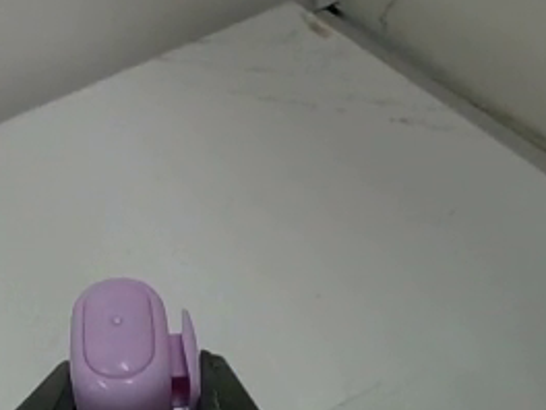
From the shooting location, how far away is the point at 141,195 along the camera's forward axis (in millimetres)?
533

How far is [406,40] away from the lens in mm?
640

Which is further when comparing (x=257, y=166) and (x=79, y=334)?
(x=257, y=166)

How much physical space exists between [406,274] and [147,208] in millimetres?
171

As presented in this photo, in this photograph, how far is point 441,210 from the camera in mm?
484

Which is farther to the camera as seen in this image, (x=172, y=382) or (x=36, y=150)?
(x=36, y=150)

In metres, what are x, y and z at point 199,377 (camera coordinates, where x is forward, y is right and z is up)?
(0.120, -0.011, -0.026)

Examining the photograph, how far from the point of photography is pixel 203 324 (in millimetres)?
439

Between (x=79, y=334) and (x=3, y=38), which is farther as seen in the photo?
(x=3, y=38)

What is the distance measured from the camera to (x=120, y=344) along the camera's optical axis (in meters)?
0.112

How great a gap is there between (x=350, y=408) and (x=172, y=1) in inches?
20.32

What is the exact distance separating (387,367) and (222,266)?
4.64 inches

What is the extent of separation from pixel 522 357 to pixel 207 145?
0.257 meters

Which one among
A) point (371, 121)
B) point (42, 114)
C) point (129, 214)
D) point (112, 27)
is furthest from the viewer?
point (112, 27)

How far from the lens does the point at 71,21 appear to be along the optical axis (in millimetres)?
653

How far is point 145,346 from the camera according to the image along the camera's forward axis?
0.112 meters

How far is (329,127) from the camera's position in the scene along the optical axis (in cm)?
56.0

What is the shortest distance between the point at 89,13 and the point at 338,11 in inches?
8.37

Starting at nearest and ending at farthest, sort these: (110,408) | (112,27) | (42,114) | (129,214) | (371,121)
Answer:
(110,408) < (129,214) < (371,121) < (42,114) < (112,27)

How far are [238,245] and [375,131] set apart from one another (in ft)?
0.423

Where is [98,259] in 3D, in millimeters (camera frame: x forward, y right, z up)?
(491, -107, -33)

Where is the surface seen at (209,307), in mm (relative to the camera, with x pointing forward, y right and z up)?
(448, -35, -57)

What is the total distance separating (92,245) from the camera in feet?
1.645
